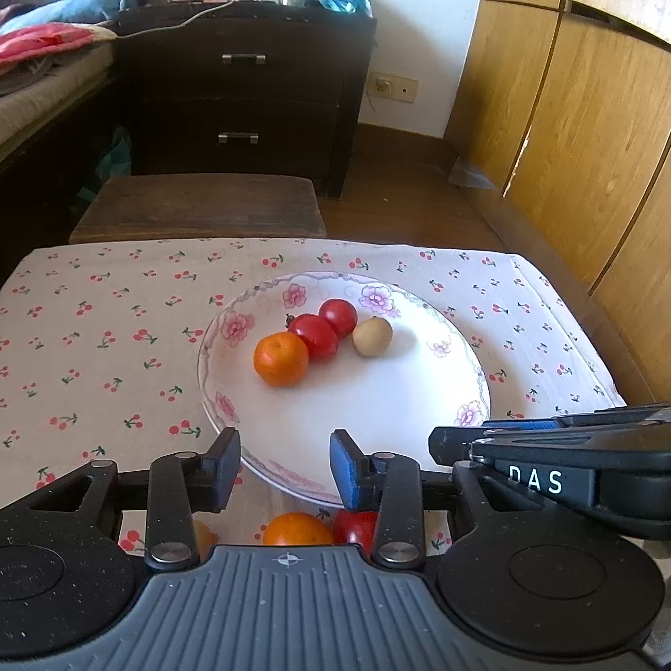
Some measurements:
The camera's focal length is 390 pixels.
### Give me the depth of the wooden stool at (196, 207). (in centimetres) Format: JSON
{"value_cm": 40.7}

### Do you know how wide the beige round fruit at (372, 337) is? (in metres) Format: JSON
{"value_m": 0.030}

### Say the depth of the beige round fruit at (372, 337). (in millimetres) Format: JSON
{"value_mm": 263}

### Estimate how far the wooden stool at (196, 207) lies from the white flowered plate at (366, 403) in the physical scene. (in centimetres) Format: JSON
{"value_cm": 29.5}

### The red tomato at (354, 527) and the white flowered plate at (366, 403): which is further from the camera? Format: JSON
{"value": "white flowered plate"}

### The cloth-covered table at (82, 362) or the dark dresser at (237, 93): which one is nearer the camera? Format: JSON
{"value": "cloth-covered table"}

